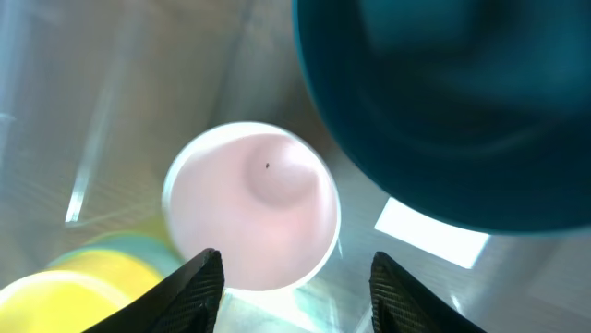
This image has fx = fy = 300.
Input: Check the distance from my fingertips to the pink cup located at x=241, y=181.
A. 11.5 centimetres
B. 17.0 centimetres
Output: A
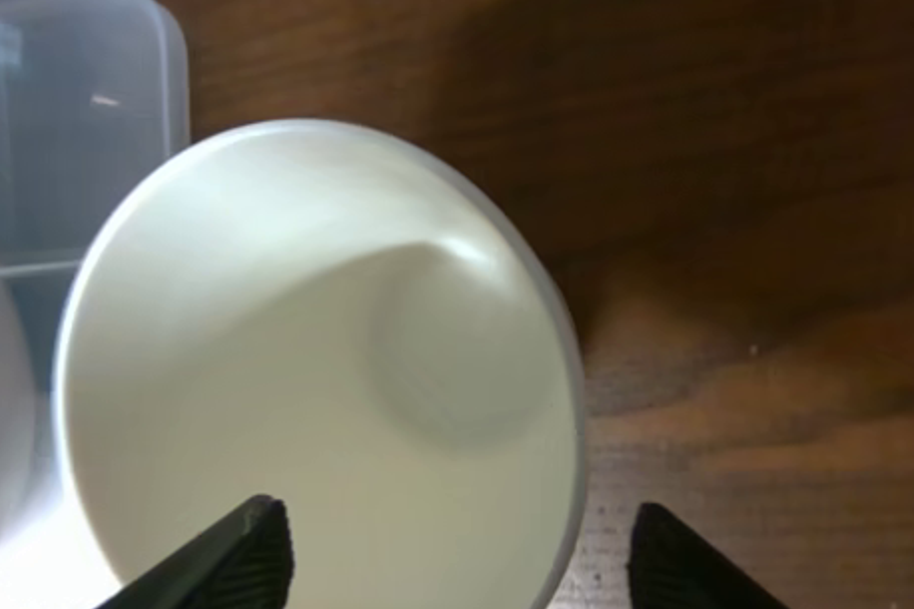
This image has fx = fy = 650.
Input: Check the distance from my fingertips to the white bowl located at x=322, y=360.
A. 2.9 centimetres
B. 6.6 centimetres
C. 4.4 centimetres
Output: B
